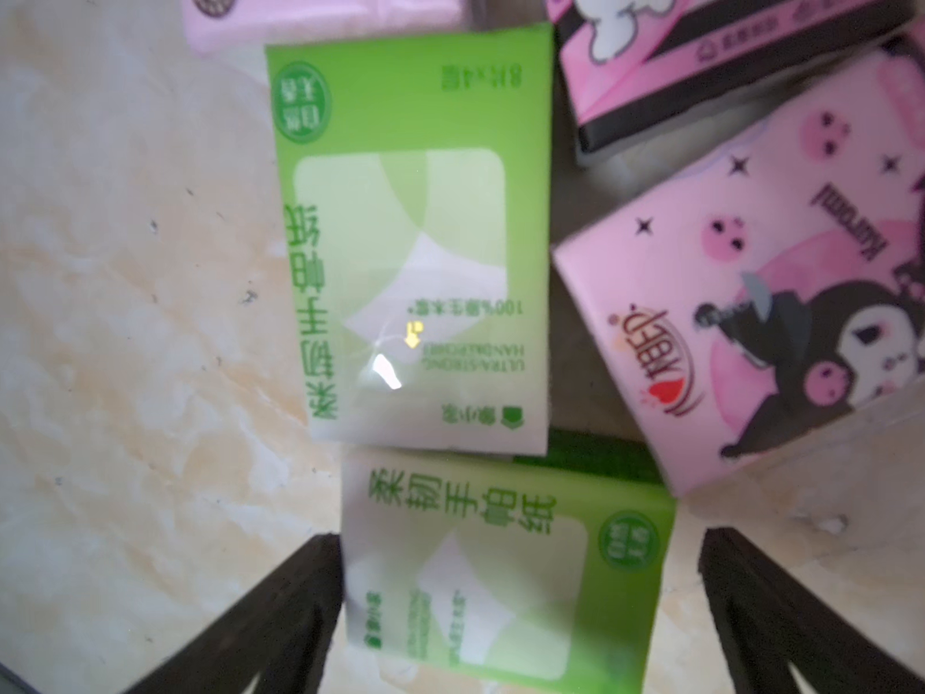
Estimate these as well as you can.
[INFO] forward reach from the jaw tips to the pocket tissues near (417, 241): 0.4 inches
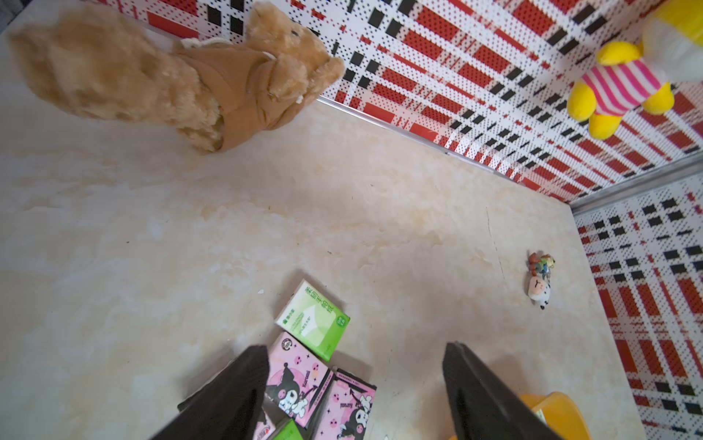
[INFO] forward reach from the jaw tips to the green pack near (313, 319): 5.5 inches
